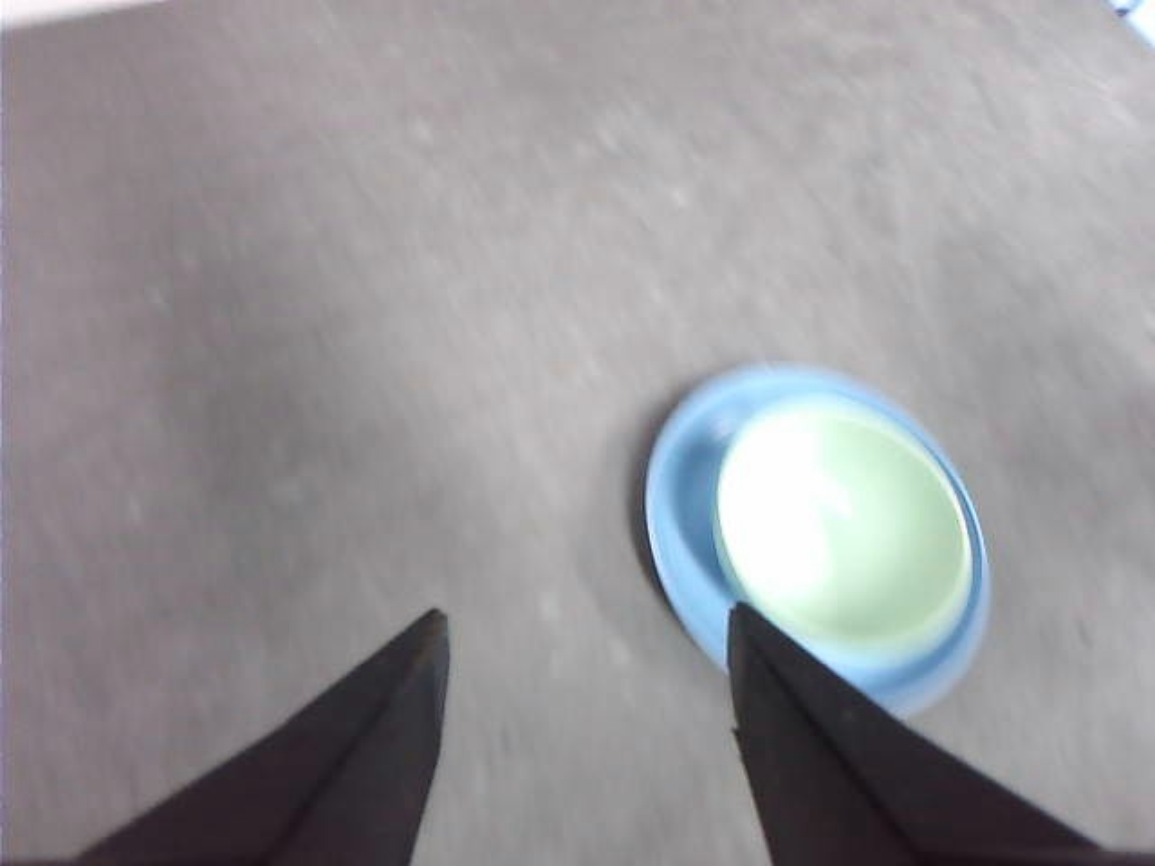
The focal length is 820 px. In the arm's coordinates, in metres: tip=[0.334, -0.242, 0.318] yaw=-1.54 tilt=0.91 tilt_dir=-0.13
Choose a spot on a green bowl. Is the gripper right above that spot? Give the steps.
Green bowl: at (840, 524)
Going straight down, the gripper lands at: (469, 829)
Gap right in the picture ~ 0.203 m
Gap up in the picture ~ 0.162 m
Picture right, in the arm's axes = (cos(yaw), sin(yaw)) = (cos(-1.54), sin(-1.54)) = (0.031, -1.000)
Picture up, in the arm's axes = (-sin(yaw), cos(yaw)) = (1.000, 0.031)
Move = gap right * picture right + gap up * picture up = 0.203 * (0.031, -1.000) + 0.162 * (1.000, 0.031) = (0.168, -0.198) m
Target = tip + move = (0.334, -0.242) + (0.168, -0.198) = (0.502, -0.440) m
Distance to move = sqrt(0.168**2 + (-0.198)**2) = 0.260 m
Lined up (within 0.02 m)? 0.260 >= 0.02, so no
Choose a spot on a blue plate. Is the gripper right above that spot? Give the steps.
Blue plate: at (695, 437)
Going straight down, the gripper lands at: (469, 829)
Gap right in the picture ~ 0.114 m
Gap up in the picture ~ 0.202 m
Picture right, in the arm's axes = (cos(yaw), sin(yaw)) = (cos(-1.54), sin(-1.54)) = (0.031, -1.000)
Picture up, in the arm's axes = (-sin(yaw), cos(yaw)) = (1.000, 0.031)
Move = gap right * picture right + gap up * picture up = 0.114 * (0.031, -1.000) + 0.202 * (1.000, 0.031) = (0.206, -0.108) m
Target = tip + move = (0.334, -0.242) + (0.206, -0.108) = (0.540, -0.350) m
Distance to move = sqrt(0.206**2 + (-0.108)**2) = 0.233 m
Lined up (within 0.02 m)? 0.233 >= 0.02, so no
